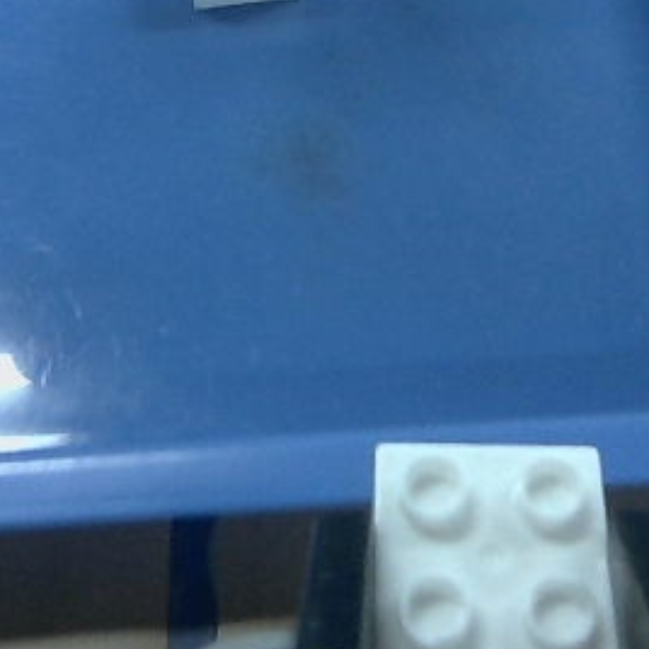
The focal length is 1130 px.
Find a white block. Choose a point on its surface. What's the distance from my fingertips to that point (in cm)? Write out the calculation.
Where the fingertips would meet: at (489, 582), depth ≈ 16.0 cm
White block: at (490, 582), depth ≈ 14.2 cm
Ahead = object depth − fingertip depth = 14.2 − 16.0 = -1.8 cm
Right of the fingertips ≈ -0.1 cm
Down from the fingertips ≈ -0.6 cm
Distance = √(ahead² + right² + down²) = √((-1.8)² + (-0.1)² + (-0.6)²) = 1.9 cm
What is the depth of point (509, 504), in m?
0.148
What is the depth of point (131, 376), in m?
0.265
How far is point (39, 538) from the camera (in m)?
0.243
